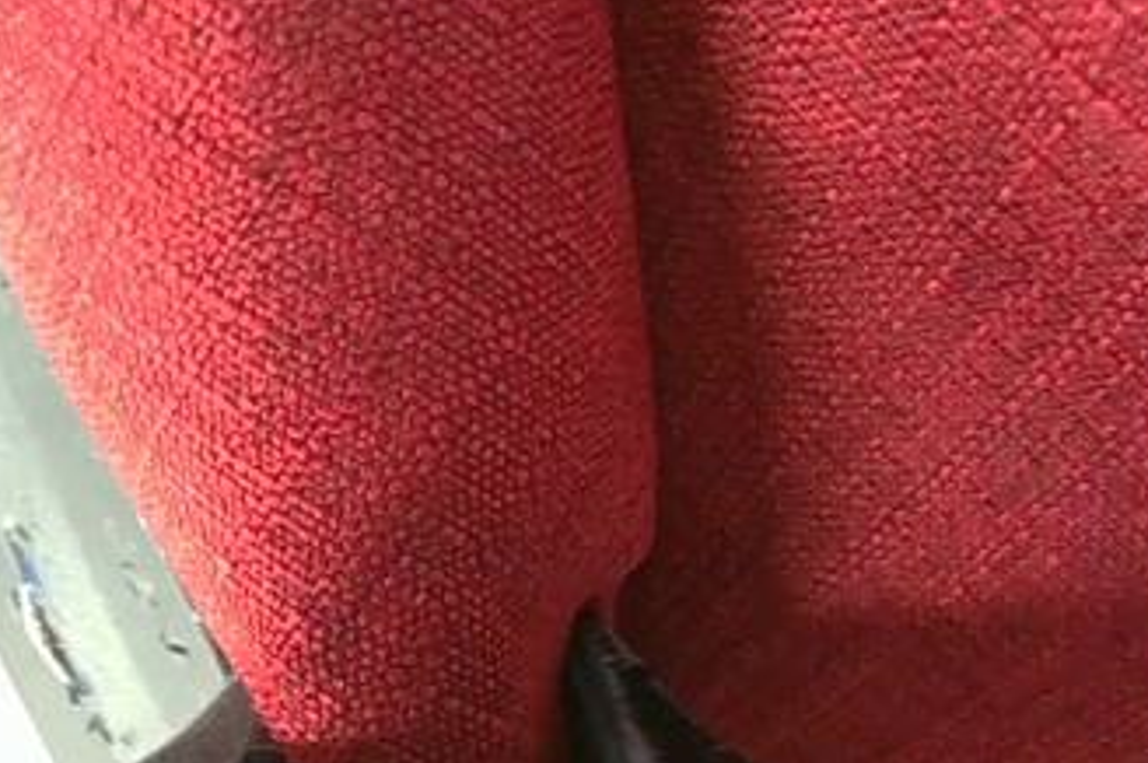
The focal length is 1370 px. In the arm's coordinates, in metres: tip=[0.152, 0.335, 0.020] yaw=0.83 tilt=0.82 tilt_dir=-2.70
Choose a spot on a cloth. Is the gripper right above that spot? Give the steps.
Cloth: pixel (586, 127)
Spot straight below the gripper: (466, 644)
Error right in the image ≈ 0.017 m
Error up in the image ≈ 0.064 m
Image right, in the arm's axes = (cos(yaw), sin(yaw)) = (cos(0.83), sin(0.83)) = (0.675, 0.738)
Image up, in the arm's axes = (-sin(yaw), cos(yaw)) = (-0.738, 0.675)
Move = error right × image right + error up × image up = 0.017 × (0.675, 0.738) + 0.064 × (-0.738, 0.675) = (-0.036, 0.056) m
Target = tip + move = (0.152, 0.335) + (-0.036, 0.056) = (0.116, 0.391) m
Distance to move = √((-0.036)² + 0.056²) = 0.067 m
Lined up (within 0.02 m)? 0.067 ≥ 0.02, so no
